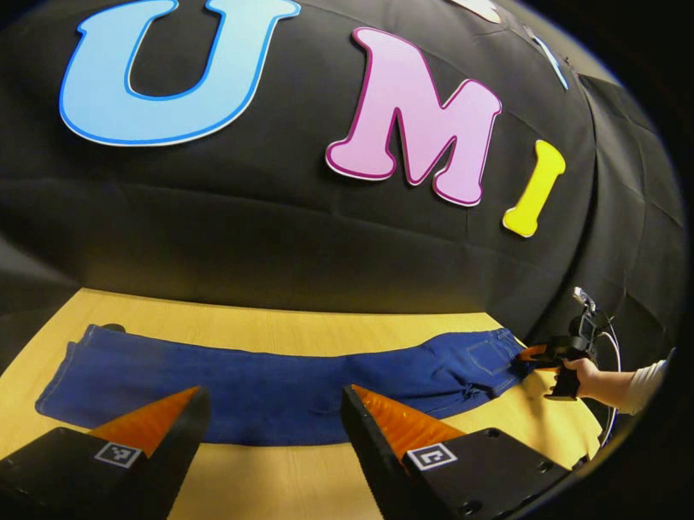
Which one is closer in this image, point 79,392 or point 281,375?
point 79,392

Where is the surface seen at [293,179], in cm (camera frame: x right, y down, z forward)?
(-7.3, -13.3, 37.5)

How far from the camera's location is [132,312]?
39.2cm

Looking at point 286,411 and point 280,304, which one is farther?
point 280,304

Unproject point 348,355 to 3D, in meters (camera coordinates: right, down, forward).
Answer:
(0.009, 0.195, 0.470)

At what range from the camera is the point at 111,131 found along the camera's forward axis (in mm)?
224

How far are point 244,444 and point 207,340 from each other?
9.03 inches

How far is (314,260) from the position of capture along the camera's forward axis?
480mm

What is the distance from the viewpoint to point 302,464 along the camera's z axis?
0.24 metres

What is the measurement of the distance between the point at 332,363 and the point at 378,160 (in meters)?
0.38

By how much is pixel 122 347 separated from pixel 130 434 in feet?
1.18

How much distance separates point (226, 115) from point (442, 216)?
1.345 feet

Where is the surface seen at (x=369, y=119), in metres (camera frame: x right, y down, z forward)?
(0.045, -0.230, 0.351)

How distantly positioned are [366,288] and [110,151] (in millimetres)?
533

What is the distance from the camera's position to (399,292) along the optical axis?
23.44 inches

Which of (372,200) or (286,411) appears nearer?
(286,411)

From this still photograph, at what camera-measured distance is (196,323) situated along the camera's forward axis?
0.44 metres

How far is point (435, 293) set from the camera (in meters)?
0.63

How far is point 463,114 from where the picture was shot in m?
0.39

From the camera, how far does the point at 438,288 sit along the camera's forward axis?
624 mm

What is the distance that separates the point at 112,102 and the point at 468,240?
0.69 meters
